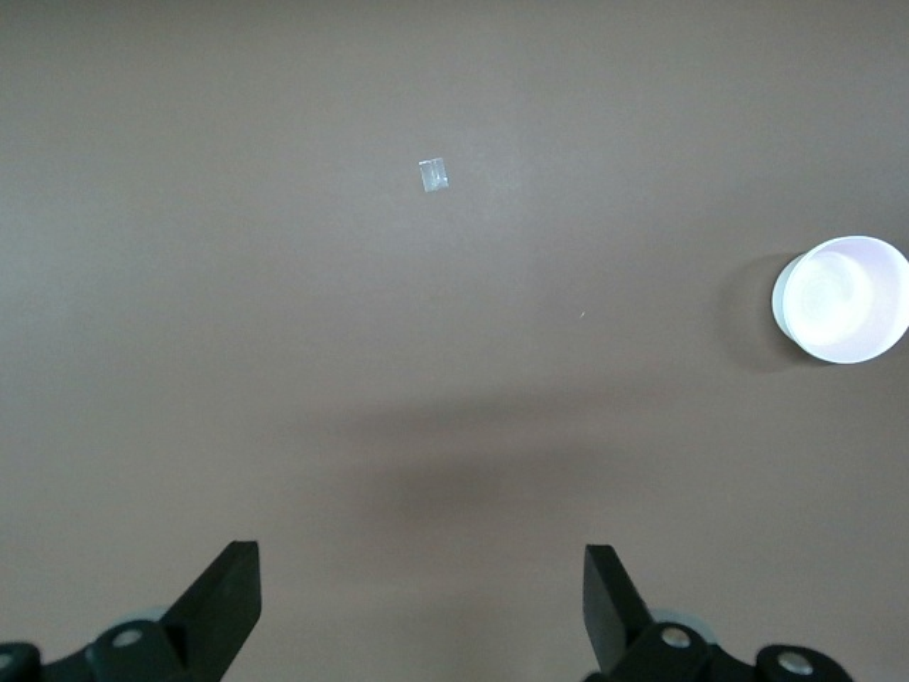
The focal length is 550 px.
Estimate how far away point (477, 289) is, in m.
0.56
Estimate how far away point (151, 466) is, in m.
0.60
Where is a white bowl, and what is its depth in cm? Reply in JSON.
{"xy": [841, 297], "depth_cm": 54.9}
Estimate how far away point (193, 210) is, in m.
0.56
